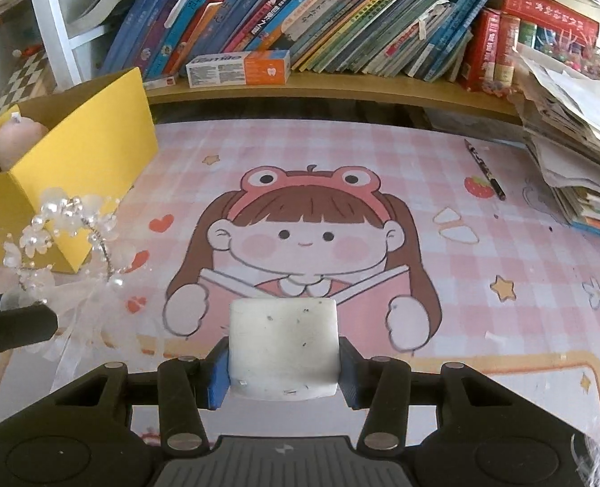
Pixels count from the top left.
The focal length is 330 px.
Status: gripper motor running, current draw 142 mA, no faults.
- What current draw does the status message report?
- 142 mA
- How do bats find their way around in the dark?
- Many bats make high-pitched sounds and listen for the echoes.
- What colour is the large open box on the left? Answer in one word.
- Yellow
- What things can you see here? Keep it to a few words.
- Books, boxes, papers, a pen, a white block, a cartoon mat
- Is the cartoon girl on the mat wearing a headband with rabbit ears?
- No, her headband has round frog-like eyes on top, not rabbit ears.
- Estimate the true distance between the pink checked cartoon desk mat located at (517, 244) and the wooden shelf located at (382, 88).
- roughly 28.4 centimetres
